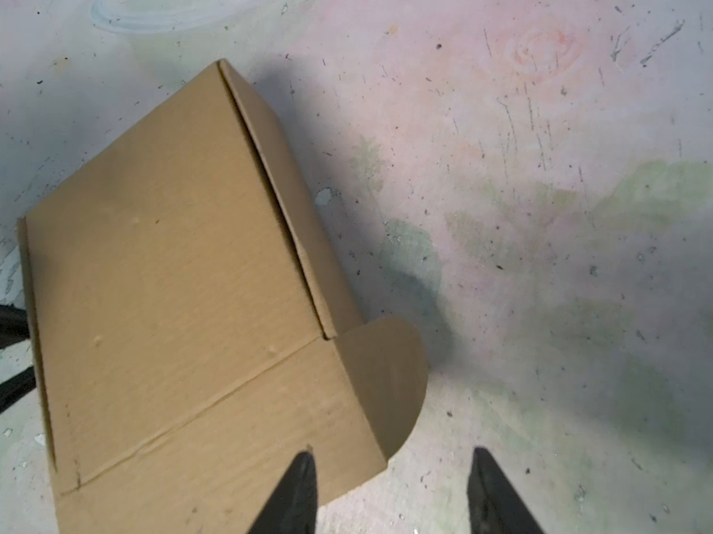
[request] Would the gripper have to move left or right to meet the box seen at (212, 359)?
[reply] To grasp the box seen at (212, 359), the jaws have to slide left.
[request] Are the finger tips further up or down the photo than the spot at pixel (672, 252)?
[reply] The finger tips are further down in the photo.
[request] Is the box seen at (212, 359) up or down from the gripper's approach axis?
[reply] In the gripper's own frame, the vertical direction toward the box seen at (212, 359) is down.
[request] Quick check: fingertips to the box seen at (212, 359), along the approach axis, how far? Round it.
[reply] The fingertips would draw level with the box seen at (212, 359) after a forward move of 7 centimeters.
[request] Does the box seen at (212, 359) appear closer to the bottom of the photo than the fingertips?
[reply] No.
